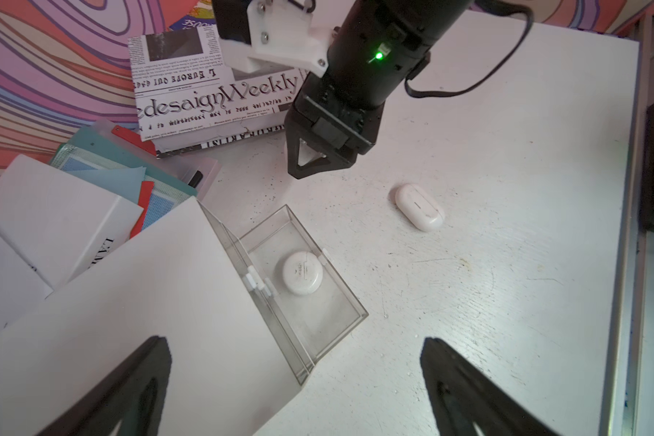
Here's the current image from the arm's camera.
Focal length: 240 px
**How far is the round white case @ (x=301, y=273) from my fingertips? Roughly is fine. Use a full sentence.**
The round white case lies roughly 20 centimetres from the fingertips.

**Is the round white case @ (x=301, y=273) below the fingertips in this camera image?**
No.

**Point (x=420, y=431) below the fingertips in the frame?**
Yes.

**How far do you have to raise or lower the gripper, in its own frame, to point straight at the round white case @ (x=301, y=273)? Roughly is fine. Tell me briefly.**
Move 10 centimetres down.

